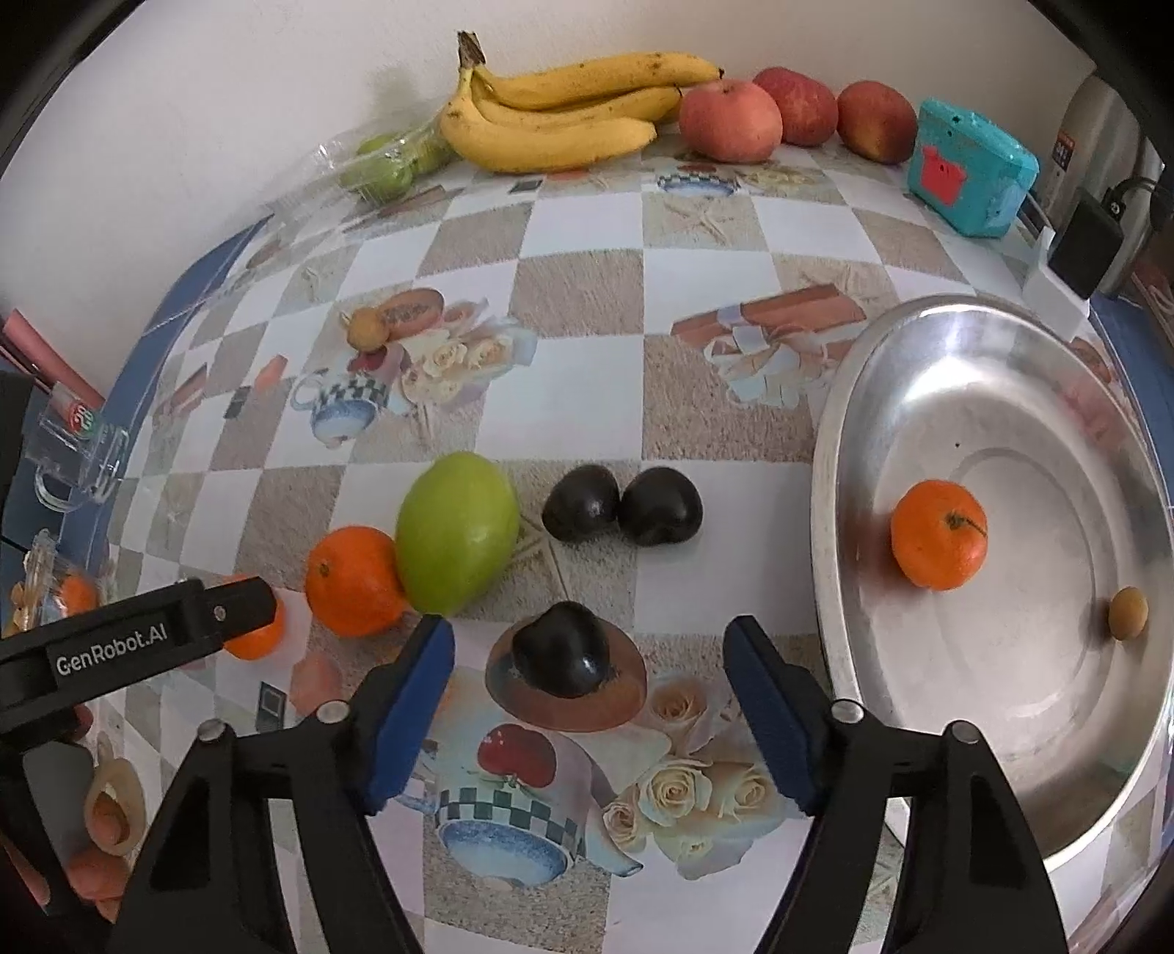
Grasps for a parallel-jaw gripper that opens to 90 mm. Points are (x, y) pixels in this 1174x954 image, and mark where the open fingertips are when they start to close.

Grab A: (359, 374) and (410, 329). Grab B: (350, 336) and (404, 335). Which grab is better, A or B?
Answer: B

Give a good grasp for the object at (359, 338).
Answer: [[342, 365], [405, 313]]

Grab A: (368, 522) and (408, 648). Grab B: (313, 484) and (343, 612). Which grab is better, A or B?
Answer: A

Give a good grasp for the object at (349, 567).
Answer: [[390, 486], [478, 673]]

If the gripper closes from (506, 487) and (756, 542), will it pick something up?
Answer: No

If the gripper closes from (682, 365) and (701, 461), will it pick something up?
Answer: No

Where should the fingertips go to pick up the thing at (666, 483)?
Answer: [[621, 580], [623, 451]]

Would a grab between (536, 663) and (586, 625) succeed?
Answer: No

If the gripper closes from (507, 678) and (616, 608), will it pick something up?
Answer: Yes

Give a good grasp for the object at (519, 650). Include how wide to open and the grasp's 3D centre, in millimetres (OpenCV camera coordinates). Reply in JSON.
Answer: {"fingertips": [[554, 731], [587, 572]], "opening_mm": 52, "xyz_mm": [-4, 46, 134]}

